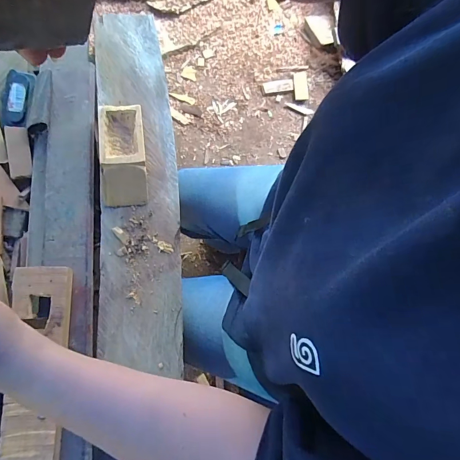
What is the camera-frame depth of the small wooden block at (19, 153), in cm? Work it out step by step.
Edge pixels: (15, 126), (22, 178)
Actual span across the view ≈ 8.2 cm
Apparent span = √((22 - 15)² + (178 - 126)²) = 52 px
Focal length ≈ 330 px
Distance = focal length × actual span / apparent span = 330 × 8.2 / 52 = 52.0 cm
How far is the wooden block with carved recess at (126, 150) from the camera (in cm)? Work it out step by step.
Edge pixels: (119, 105), (124, 207)
Actual span across the view ≈ 15.3 cm
Apparent span = √((124 - 119)² + (207 - 105)²) = 102 px
Distance = focal length × actual span / apparent span = 330 × 15.3 / 102 = 49.5 cm
